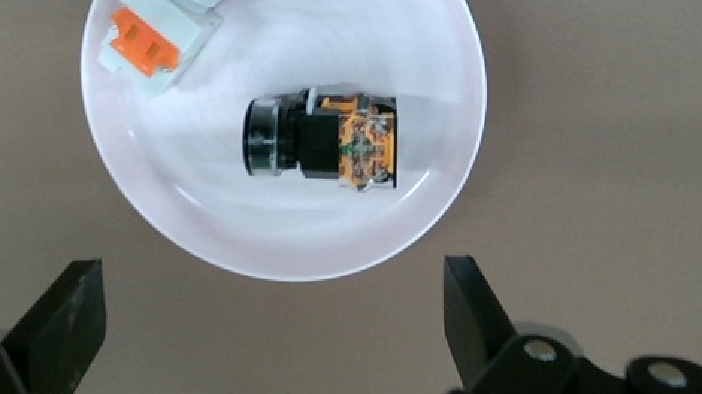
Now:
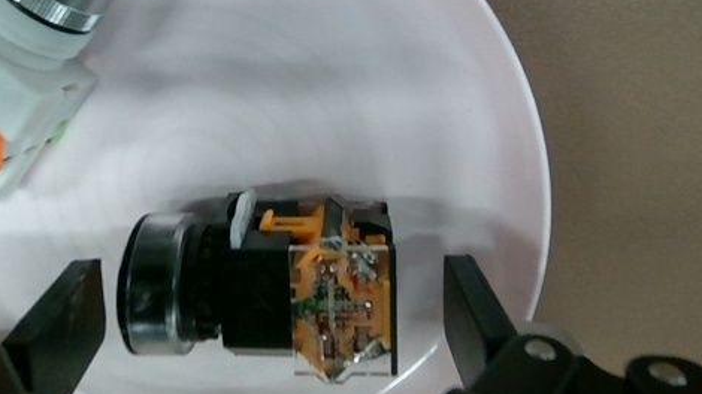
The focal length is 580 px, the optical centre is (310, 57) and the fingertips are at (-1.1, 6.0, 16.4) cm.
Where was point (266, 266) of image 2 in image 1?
[325, 124]
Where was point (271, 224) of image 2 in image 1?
[327, 105]
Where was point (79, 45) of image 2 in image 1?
out of view
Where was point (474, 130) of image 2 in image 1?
[447, 57]
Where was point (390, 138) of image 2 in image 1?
[398, 60]
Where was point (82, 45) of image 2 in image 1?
out of view
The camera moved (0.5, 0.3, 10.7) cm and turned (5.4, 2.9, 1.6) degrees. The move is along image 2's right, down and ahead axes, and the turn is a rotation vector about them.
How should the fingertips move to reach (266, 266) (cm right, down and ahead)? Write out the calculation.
In image 1: (325, 124)
Lens distortion: small
Without the rotation = (325, 124) rotated by (-5.4, -2.9, -1.6) degrees = (298, 180)
Disparity in y = 180 − 266 = -86 px
Pixels from centre = 180 − 57 = 123 px
Depth = (focal length × move down − pixels from centre × move ahead) ÷ disparity = (580 × 0.3 − 123 × 10.7) ÷ (-86) = (174 − 1316.1) ÷ (-86) = -1142.1 ÷ (-86) = 13.3 cm
Right of the camera = (x − centre x) × depth ÷ focal length = (266 − 310) × 13.3 ÷ 580 = -1.0 cm
Down from the camera = (y − centre y) × depth ÷ focal length = (266 − 57) × 13.3 ÷ 580 = 4.8 cm
From the fingertips = (right, down, depth) − fingertips = (-1.0, 4.8, 13.3) − (-1.1, 6.0, 16.4) = (0.1, -1.2, -3.1) cm
Would closing now pinch that exact spot? maybe
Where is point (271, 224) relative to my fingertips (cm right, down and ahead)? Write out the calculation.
In image 1: (327, 105)
Lens distortion: small
Without the rotation = (327, 105) rotated by (-5.4, -2.9, -1.6) degrees = (300, 161)
Disparity in y = 161 − 224 = -63 px
Pixels from centre = 161 − 57 = 104 px
Depth = (focal length × move down − pixels from centre × move ahead) ÷ disparity = (580 × 0.3 − 104 × 10.7) ÷ (-63) = (174 − 1112.8) ÷ (-63) = -938.8 ÷ (-63) = 14.9 cm
Right of the camera = (x − centre x) × depth ÷ focal length = (271 − 310) × 14.9 ÷ 580 = -1.0 cm
Down from the camera = (y − centre y) × depth ÷ focal length = (224 − 57) × 14.9 ÷ 580 = 4.3 cm
From the fingertips = (right, down, depth) − fingertips = (-1.0, 4.3, 14.9) − (-1.1, 6.0, 16.4) = (0.1, -1.7, -1.5) cm
Would closing now pinch that exact spot? no
